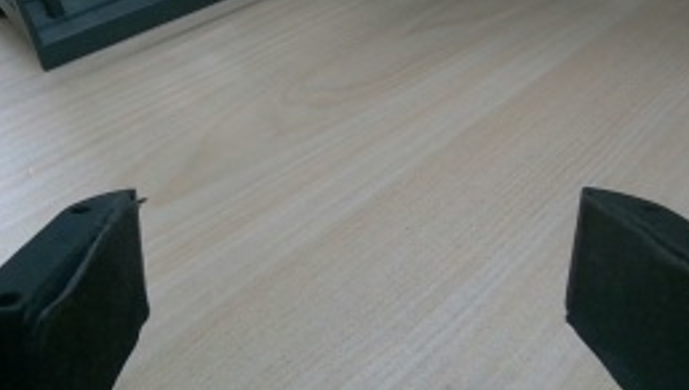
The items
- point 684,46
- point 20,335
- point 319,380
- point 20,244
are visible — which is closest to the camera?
point 20,335

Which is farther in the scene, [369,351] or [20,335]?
[369,351]

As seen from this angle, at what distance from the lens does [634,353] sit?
8.6cm

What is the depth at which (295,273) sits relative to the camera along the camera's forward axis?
0.175m

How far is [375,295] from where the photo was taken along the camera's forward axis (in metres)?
0.169

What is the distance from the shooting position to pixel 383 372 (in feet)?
0.492

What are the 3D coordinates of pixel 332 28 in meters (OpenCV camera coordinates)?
(-0.007, -0.086, 0.298)

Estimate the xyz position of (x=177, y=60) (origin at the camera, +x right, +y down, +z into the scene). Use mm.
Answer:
(-82, -66, 278)

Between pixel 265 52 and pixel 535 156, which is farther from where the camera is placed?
pixel 265 52

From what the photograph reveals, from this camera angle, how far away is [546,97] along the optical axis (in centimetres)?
24.3

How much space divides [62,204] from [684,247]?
190 millimetres

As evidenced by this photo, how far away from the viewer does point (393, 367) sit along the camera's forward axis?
15.1cm

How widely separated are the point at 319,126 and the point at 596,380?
13.3cm

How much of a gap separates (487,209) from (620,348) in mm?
108

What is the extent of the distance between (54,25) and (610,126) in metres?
0.257

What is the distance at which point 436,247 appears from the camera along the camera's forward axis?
182 mm

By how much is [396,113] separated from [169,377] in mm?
137

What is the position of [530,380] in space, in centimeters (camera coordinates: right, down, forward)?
(4.6, 4.6, 14.8)

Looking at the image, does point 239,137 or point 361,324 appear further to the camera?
point 239,137

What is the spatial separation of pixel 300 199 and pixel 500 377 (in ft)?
0.286

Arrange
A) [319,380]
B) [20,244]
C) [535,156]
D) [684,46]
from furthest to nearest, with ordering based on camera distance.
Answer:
[684,46] → [535,156] → [20,244] → [319,380]

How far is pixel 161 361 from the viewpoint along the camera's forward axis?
0.153 meters

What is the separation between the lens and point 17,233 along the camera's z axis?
191 mm
